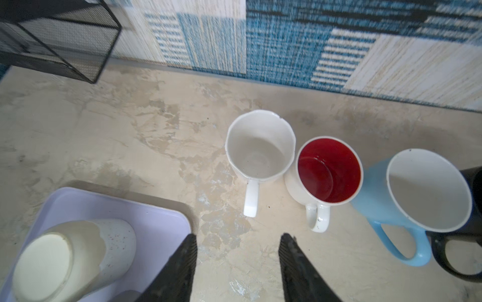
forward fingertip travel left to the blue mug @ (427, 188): 10 cm.
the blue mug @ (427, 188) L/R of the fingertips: Right.
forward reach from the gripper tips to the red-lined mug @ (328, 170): 18 cm.
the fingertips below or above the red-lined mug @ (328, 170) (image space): Below.
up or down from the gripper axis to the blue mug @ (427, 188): Down.
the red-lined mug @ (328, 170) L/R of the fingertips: Right.
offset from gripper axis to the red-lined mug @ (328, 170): Right 16 cm; down 7 cm.
